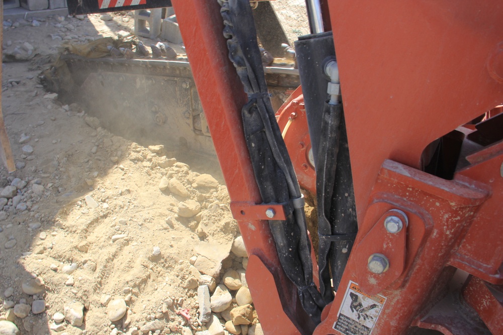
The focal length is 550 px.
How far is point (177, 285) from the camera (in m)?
1.73
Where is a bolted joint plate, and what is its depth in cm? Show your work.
Pixel: (382, 251)
Endpoints: (369, 293), (395, 209)
Apparent span = √((395 − 369)² + (293 − 209)²) = 88 px
True span ≈ 14.6 cm
Distance = focal length × true span ÷ apparent span = 550 × 14.6 ÷ 88 = 91.2 cm
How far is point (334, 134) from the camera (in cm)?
98.8
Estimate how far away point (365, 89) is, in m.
0.88
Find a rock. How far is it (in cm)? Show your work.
Pixel: (203, 303)
Endpoints: (202, 285), (205, 322)
Apparent span = √((205 − 202)² + (322 − 285)²) = 37 px
True span ≈ 11.4 cm
Distance = focal length × true span ÷ apparent span = 550 × 11.4 ÷ 37 = 169.5 cm
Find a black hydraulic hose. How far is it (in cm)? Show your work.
Pixel: (326, 190)
Endpoints: (325, 301), (329, 105)
Apparent span = √((329 − 325)² + (301 − 105)²) = 196 px
True span ≈ 36.6 cm
Distance = focal length × true span ÷ apparent span = 550 × 36.6 ÷ 196 = 102.7 cm
